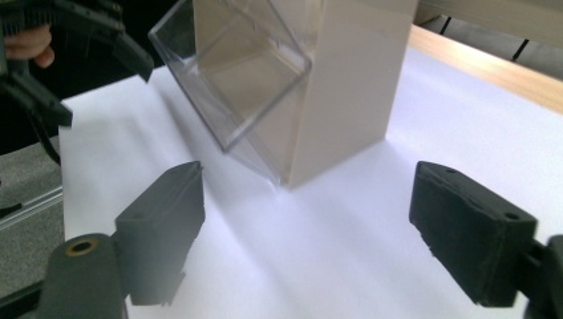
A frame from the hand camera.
Compute the norm of the vector from the point at 57,218 to the point at 197,137.
(A) 114 centimeters (B) 516 centimeters (C) 54 centimeters (D) 243 centimeters
(A)
Compute the norm of the vector from the point at 292,76 to the point at 477,41.
(A) 198 centimeters (B) 858 centimeters (C) 1785 centimeters (D) 412 centimeters
(A)
Compute the norm of the vector from the point at 185,118 to the point at 292,246.
(A) 13 centimeters (B) 23 centimeters
(B)
depth of the point at 197,137
(A) 16 centimeters (B) 35 centimeters
(B)
I want to know how far the point at 292,246 is from the camera.
(A) 46 centimeters (B) 24 centimeters
(B)
